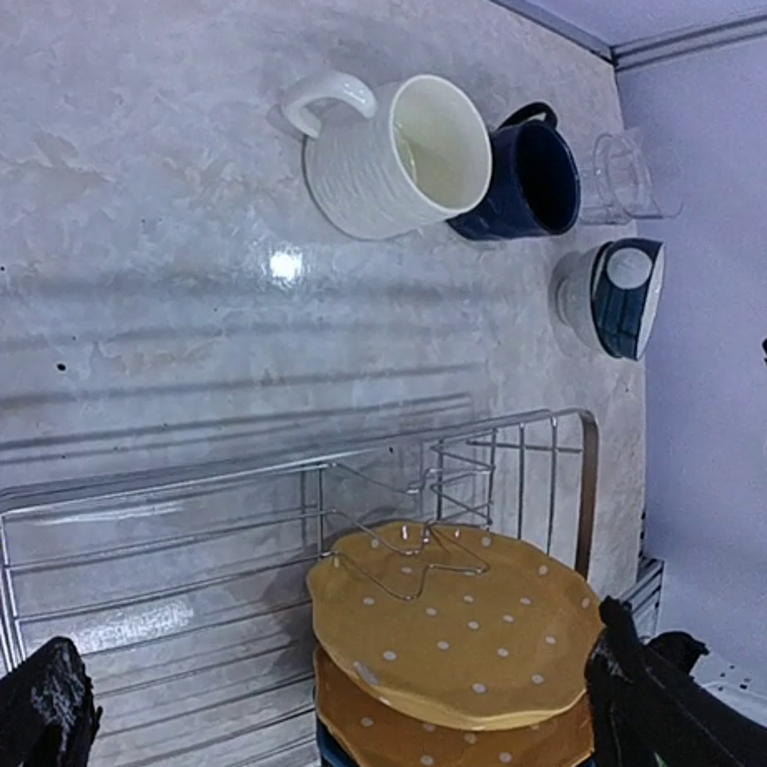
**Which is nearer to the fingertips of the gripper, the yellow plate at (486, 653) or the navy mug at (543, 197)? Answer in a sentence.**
The yellow plate sits closer.

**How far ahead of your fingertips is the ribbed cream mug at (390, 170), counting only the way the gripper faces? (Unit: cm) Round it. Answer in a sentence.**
That'd be 28 cm.

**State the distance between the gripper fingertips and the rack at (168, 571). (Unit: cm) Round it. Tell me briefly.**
27 cm.

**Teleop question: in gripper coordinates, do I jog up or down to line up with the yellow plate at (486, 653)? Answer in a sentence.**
For pointing at the yellow plate at (486, 653), the required vertical shift in the end effector's frame is down.

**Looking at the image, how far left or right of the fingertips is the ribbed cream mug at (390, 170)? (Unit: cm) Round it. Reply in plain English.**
4 cm to the right to line up with the ribbed cream mug at (390, 170).

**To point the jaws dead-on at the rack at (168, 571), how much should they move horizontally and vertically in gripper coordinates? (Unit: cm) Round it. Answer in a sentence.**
The in-plane displacement from the gripper axis to the rack at (168, 571) amounts to 10 cm to the left and 17 cm down.

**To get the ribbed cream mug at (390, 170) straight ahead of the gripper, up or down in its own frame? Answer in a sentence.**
In gripper coordinates, pointing straight at the ribbed cream mug at (390, 170) requires the gripper to move up.

